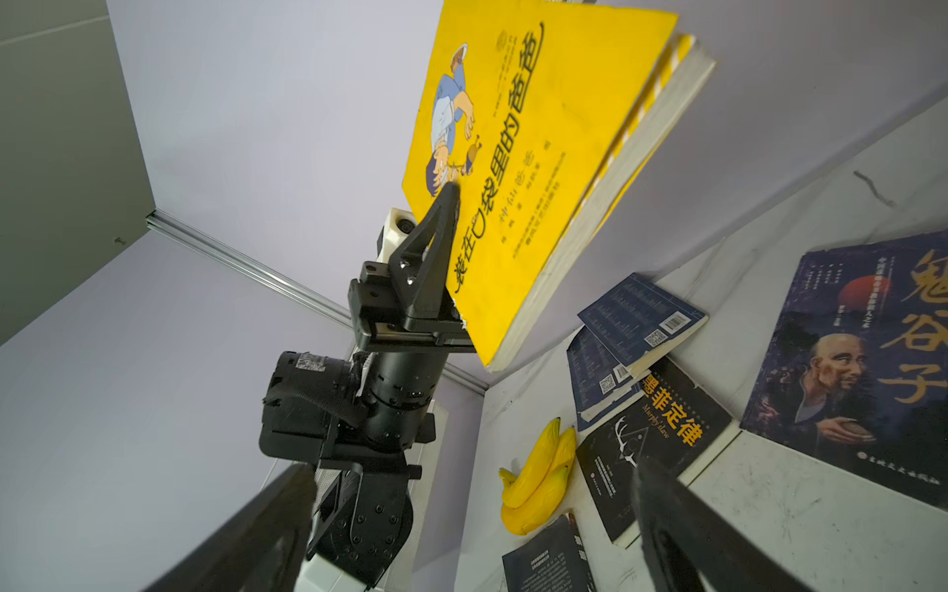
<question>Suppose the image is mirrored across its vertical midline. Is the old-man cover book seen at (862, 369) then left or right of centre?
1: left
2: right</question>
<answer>1</answer>
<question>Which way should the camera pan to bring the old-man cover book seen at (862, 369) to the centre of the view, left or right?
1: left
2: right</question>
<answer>2</answer>
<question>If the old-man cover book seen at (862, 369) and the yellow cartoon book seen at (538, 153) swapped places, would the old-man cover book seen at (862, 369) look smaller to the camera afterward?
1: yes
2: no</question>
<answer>2</answer>
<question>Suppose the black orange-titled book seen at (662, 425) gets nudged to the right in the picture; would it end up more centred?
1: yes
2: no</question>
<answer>2</answer>
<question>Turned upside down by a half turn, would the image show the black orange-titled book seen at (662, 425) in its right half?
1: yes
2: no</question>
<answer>2</answer>
